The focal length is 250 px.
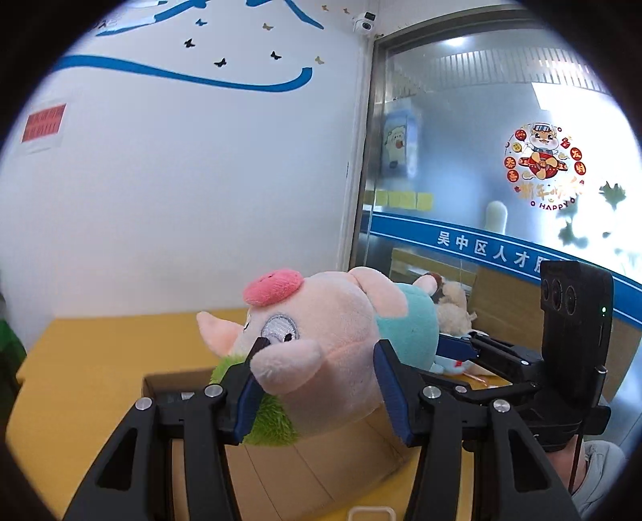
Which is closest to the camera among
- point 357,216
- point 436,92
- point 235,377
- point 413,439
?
point 413,439

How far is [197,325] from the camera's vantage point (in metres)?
0.749

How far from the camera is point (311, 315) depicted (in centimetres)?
10.8

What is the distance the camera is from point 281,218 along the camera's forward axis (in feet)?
3.072

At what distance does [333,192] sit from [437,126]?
0.543 m

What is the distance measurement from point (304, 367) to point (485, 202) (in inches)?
33.44

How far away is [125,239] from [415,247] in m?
1.083

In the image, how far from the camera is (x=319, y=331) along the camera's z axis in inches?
4.12

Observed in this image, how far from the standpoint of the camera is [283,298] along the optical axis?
115 mm

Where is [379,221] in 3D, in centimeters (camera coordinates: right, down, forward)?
(26.0, -25.5, 108.7)

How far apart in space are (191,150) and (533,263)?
3.785 ft

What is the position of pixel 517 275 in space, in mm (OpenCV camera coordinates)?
(599, -5, 586)

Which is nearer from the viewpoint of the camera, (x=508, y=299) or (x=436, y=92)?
(x=508, y=299)

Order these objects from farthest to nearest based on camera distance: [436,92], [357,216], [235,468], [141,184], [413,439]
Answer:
[357,216]
[436,92]
[141,184]
[235,468]
[413,439]

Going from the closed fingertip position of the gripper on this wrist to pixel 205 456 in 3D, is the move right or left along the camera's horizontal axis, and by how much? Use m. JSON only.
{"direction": "left", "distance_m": 0.029}

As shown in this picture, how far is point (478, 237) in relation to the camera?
70.0 centimetres

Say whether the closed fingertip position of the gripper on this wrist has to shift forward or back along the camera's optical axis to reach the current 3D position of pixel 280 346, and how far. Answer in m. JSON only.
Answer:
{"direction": "back", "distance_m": 0.042}

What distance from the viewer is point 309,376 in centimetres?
9.2

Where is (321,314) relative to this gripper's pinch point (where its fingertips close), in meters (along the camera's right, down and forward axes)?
(-0.001, -0.018, -0.022)

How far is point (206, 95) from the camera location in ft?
2.049

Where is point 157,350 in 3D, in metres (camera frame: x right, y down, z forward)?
(-0.467, 0.209, 0.561)

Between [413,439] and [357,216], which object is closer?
[413,439]

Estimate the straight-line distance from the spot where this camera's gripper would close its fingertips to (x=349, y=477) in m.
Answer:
0.355

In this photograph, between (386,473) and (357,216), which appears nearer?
(386,473)

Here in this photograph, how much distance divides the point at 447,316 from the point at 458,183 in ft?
1.561

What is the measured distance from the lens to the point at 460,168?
2.393ft

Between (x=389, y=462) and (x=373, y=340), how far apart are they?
15.62 inches
